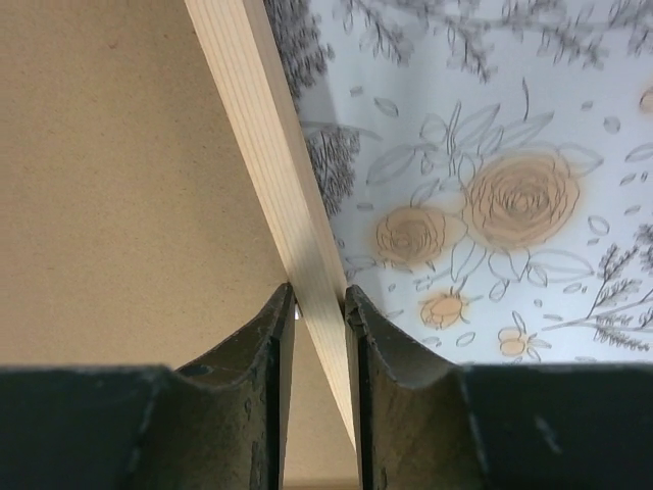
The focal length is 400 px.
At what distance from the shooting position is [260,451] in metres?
0.077

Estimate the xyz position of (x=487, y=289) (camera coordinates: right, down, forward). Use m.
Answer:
(0.067, 0.018, 0.165)

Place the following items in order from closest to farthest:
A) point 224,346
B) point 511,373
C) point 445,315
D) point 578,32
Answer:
point 511,373 → point 224,346 → point 578,32 → point 445,315

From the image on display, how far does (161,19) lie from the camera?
12.2cm

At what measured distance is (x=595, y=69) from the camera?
12.0 centimetres

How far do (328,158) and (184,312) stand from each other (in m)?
0.095

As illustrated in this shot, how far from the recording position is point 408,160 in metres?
0.141

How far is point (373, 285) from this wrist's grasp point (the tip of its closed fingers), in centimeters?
3.1

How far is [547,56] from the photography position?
0.120 m

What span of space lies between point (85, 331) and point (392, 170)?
6.48 inches

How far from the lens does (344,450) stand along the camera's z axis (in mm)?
209

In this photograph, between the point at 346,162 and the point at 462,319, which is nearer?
the point at 346,162

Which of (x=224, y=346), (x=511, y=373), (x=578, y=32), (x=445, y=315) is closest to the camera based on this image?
(x=511, y=373)

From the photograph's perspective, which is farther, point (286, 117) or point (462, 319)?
point (462, 319)

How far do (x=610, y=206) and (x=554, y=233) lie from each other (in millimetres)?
20

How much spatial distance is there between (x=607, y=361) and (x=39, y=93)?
0.258 m

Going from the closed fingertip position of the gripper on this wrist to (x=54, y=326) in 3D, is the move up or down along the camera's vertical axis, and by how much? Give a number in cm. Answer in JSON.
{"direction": "down", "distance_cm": 2.1}

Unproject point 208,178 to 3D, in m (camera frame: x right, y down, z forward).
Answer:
(-0.042, -0.025, 0.145)

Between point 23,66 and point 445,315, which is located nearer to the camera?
point 23,66

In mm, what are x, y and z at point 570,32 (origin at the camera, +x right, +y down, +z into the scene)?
(72, -63, 116)

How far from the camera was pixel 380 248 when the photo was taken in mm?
161

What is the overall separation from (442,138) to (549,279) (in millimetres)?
74

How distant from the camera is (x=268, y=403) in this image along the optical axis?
0.088 meters

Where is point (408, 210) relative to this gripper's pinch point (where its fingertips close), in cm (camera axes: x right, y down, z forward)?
(3.4, -3.1, 0.1)

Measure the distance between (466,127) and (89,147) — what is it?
0.134m

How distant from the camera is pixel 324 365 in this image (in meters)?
0.160

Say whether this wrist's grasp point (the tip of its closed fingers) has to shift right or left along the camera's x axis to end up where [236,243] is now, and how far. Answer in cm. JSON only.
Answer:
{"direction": "left", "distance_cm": 3.3}
